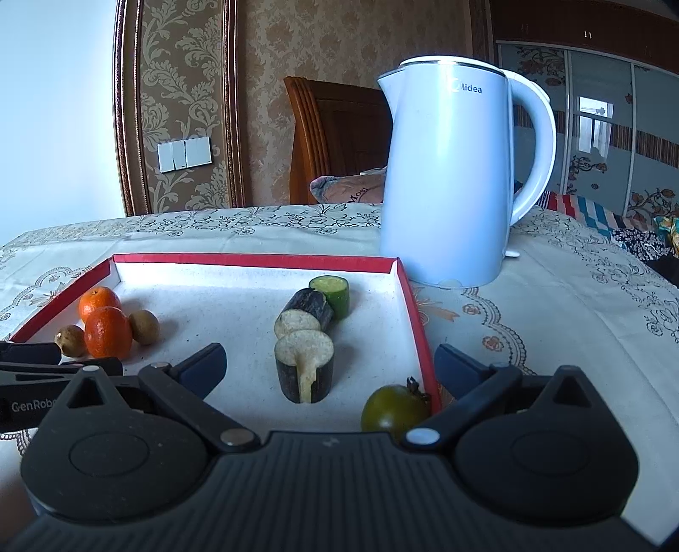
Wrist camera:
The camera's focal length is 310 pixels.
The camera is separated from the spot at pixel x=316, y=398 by 178 millimeters.
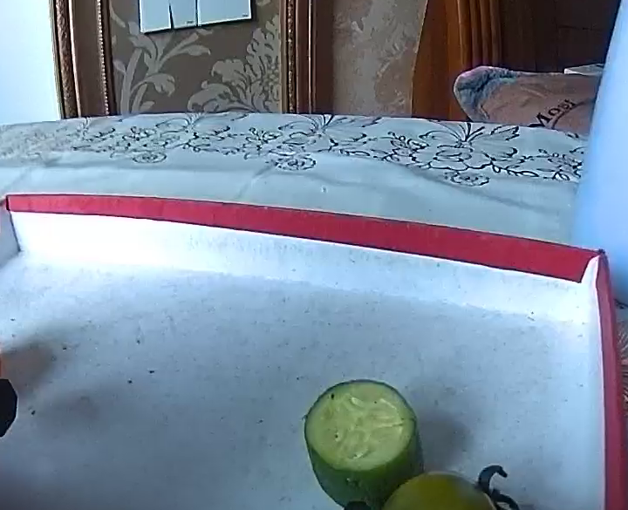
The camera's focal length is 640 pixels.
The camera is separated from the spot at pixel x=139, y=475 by 198 millimeters.
